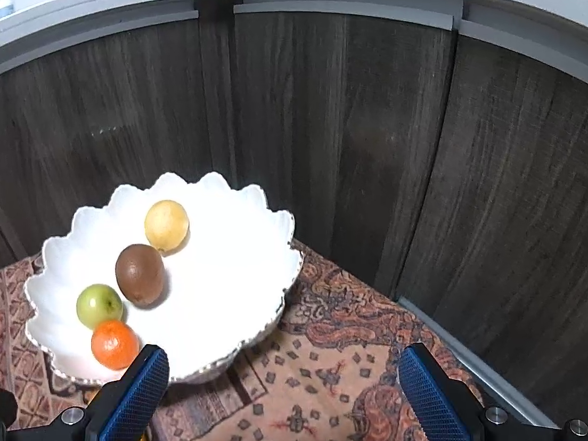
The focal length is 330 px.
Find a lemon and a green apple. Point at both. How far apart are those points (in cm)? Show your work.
Lemon: at (167, 222), depth: about 35.7 cm
Green apple: at (99, 303), depth: about 27.3 cm
Difference across the image: about 9.3 cm
Depth difference = 35.7 - 27.3 = 8.4 cm
Straight-line distance = sqrt(difference across the image^2 + depth difference^2) = sqrt(9.3^2 + 8.4^2) = 12.5 cm
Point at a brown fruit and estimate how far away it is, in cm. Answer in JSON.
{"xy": [140, 275], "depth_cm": 29.6}
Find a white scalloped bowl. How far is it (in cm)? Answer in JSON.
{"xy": [235, 267], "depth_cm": 35.7}
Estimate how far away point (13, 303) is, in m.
0.318
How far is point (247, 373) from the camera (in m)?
0.276
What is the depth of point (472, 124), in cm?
22.8
